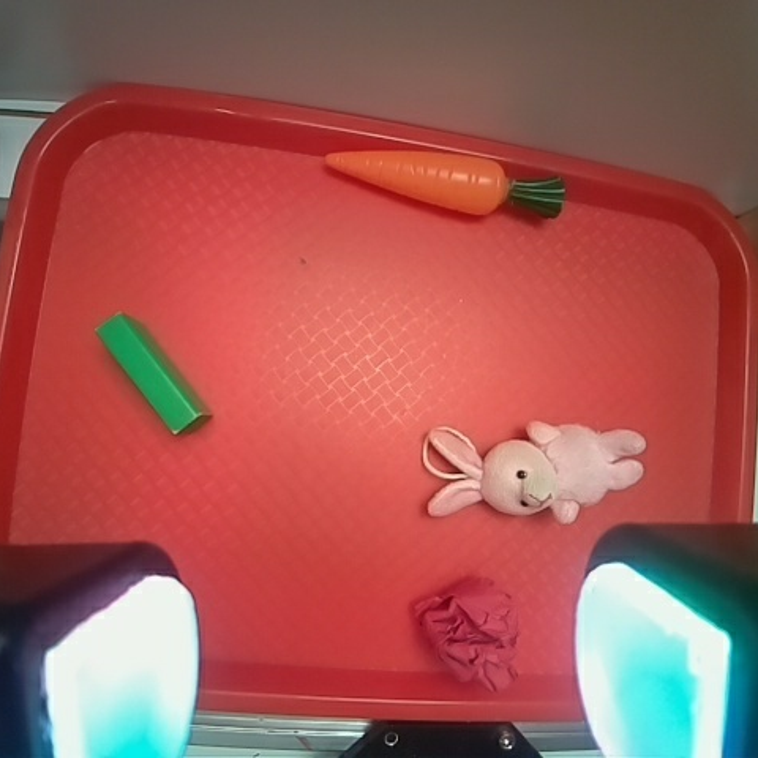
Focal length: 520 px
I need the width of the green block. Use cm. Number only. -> 2.0
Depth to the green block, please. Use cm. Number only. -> 24.0
